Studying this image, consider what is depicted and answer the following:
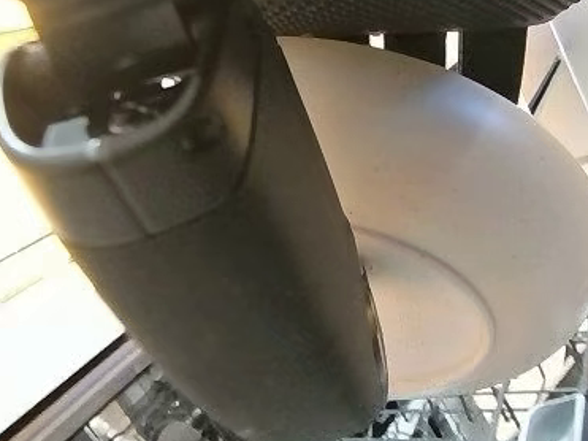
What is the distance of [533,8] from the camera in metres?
0.07

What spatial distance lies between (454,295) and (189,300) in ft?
0.20

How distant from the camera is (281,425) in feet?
0.27

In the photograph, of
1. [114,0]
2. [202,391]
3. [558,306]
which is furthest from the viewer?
[558,306]

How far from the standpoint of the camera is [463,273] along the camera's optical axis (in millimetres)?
96

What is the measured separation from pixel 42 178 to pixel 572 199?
0.10 m

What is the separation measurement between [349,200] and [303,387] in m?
0.04

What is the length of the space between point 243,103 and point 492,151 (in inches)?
2.32

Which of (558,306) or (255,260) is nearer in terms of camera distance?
(255,260)

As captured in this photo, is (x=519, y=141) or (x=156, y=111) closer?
(x=156, y=111)

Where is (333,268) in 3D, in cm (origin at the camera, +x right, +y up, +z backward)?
(0.6, -0.7, -6.8)

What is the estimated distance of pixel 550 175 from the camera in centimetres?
9.6

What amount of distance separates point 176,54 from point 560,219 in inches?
3.37

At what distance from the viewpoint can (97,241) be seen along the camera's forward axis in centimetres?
5.7

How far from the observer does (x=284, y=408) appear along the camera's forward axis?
0.254ft

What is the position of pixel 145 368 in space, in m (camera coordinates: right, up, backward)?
(-0.123, -0.125, -0.434)

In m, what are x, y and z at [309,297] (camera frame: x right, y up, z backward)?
(0.002, -0.010, -0.065)

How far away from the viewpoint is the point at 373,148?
91mm

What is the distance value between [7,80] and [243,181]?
27 millimetres

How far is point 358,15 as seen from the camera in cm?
7.8

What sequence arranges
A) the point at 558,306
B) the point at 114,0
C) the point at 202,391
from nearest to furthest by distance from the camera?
the point at 114,0, the point at 202,391, the point at 558,306

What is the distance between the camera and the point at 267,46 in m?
0.06

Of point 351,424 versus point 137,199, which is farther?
point 351,424
